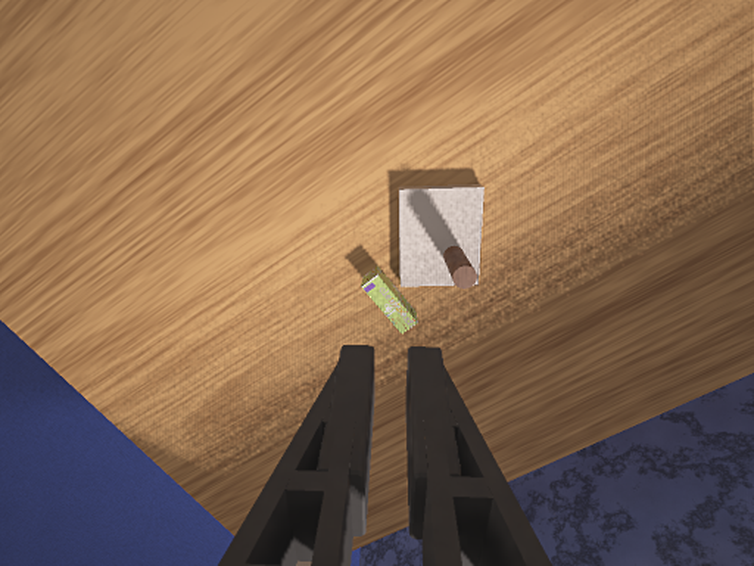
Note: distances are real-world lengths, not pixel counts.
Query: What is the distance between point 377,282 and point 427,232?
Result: 0.066 meters
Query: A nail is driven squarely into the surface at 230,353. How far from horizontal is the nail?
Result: 90°
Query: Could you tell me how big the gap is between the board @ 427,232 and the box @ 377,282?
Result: 0.007 meters
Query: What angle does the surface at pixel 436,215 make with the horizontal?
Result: 0°
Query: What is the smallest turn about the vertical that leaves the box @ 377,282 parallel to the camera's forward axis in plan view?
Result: 43°
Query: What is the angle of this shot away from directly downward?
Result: 21°
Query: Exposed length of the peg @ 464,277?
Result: 0.060 meters
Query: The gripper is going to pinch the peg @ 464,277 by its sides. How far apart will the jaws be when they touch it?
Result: 0.019 meters
